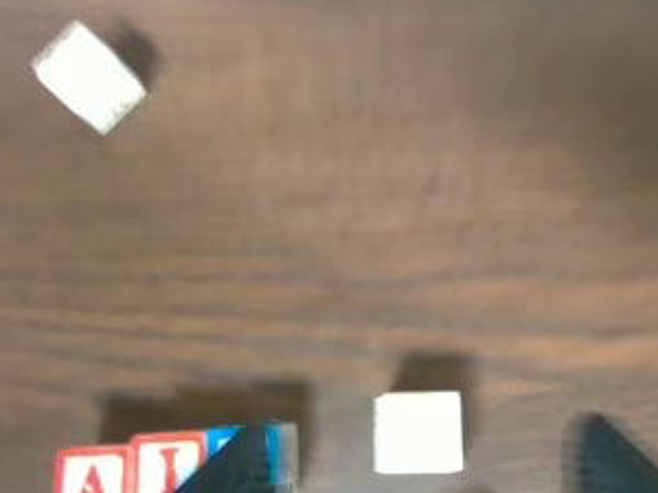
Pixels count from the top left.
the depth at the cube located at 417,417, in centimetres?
27.8 centimetres.

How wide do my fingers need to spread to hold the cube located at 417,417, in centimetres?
My estimate is 3.3 centimetres.

